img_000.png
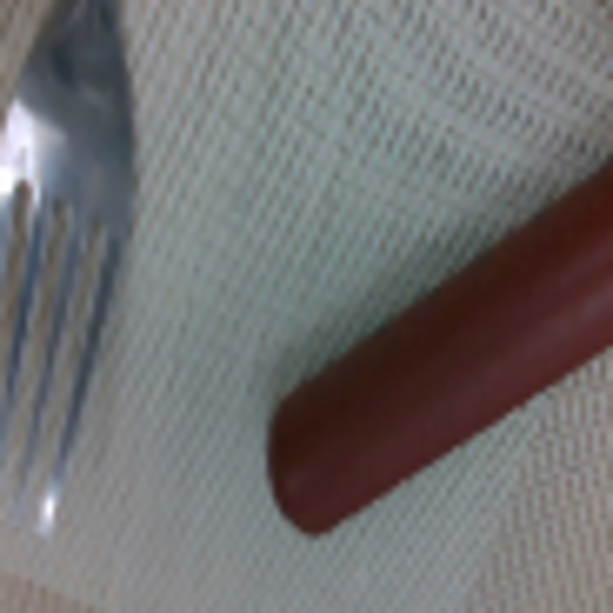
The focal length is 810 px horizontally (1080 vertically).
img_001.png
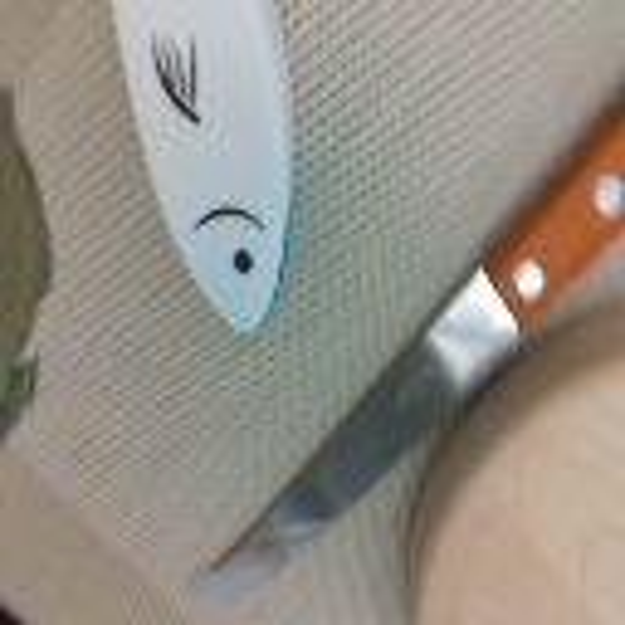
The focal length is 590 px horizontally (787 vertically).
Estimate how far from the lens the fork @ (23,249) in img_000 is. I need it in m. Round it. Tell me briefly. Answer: 0.14m.
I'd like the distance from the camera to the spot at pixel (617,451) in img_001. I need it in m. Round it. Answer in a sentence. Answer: I'd estimate 0.17m.
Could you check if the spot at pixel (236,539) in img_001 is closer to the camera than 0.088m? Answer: no
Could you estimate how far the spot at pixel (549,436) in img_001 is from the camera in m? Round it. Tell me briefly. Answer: Estimated at 0.16m.
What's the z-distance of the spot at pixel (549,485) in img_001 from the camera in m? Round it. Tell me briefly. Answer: 0.17m.
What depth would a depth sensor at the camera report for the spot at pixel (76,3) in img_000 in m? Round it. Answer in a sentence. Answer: It's roughly 0.13m from the lens.
